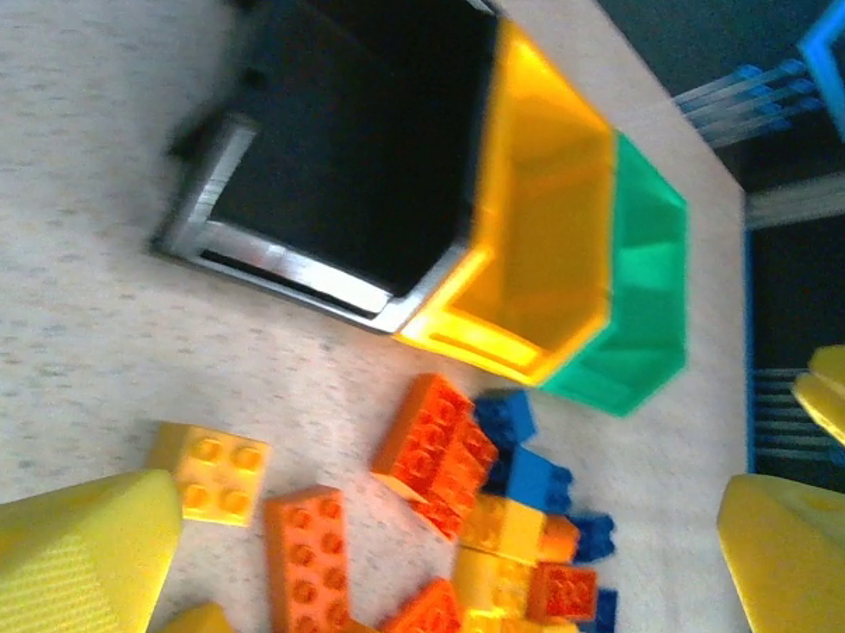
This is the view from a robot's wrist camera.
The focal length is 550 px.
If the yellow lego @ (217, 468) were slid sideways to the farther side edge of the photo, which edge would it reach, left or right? right
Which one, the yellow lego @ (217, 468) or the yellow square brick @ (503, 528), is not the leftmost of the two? the yellow square brick
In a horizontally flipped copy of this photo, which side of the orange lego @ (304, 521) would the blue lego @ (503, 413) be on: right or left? left
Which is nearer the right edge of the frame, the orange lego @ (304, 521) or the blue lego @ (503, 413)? the blue lego
